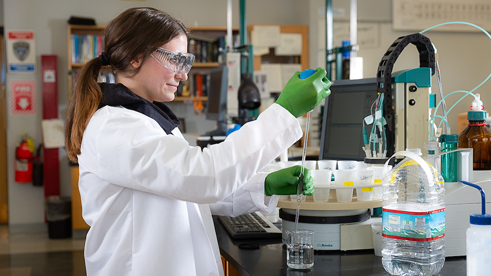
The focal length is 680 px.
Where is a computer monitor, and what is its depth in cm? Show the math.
Position in the image: (347, 118)
Opposite edges: (334, 159), (358, 79)
Size in pixels = √((358 − 334)² + (159 − 79)²) = 84 px
True size ≈ 25.1 cm
Distance = focal length × true size ÷ size in pixels = 680 × 25.1 ÷ 84 = 203.2 cm
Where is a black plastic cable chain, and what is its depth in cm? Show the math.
Position in the image: (388, 73)
Opposite edges: (387, 155), (417, 33)
Size in pixels = √((417 − 387)² + (155 − 33)²) = 126 px
True size ≈ 32.4 cm
Distance = focal length × true size ÷ size in pixels = 680 × 32.4 ÷ 126 = 174.9 cm
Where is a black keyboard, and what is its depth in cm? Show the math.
Position in the image: (250, 226)
Opposite edges: (221, 222), (281, 230)
Size in pixels = √((281 − 221)² + (230 − 222)²) = 61 px
True size ≈ 16.3 cm
Distance = focal length × true size ÷ size in pixels = 680 × 16.3 ÷ 61 = 181.7 cm
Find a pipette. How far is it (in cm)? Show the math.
Position in the image: (304, 153)
Opposite edges: (296, 231), (308, 69)
Size in pixels = √((308 − 296)² + (231 − 69)²) = 162 px
True size ≈ 36.2 cm
Distance = focal length × true size ÷ size in pixels = 680 × 36.2 ÷ 162 = 152.0 cm
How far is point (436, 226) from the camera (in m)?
1.443
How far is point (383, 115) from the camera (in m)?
1.754
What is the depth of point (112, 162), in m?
1.377
